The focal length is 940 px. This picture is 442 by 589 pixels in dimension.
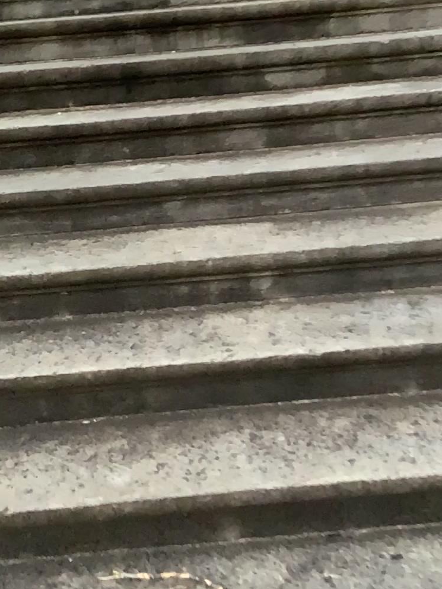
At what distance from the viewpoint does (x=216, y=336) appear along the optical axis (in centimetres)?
217

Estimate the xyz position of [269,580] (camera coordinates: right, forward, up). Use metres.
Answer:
(0.09, 1.73, -0.52)

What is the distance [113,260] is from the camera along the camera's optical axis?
2.42 metres

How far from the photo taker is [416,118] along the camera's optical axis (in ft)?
9.30

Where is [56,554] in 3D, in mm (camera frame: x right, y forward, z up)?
(-319, 1860, -502)

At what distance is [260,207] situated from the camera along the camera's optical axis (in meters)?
2.55

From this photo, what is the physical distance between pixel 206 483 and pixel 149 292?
70 cm

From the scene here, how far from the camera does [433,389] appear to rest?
82.0 inches

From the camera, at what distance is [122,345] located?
85.2 inches

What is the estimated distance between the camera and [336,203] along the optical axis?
2.52 meters

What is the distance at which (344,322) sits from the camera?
2166mm

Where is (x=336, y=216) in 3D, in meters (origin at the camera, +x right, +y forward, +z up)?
(0.30, 2.45, 0.20)

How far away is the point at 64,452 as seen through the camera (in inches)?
78.5
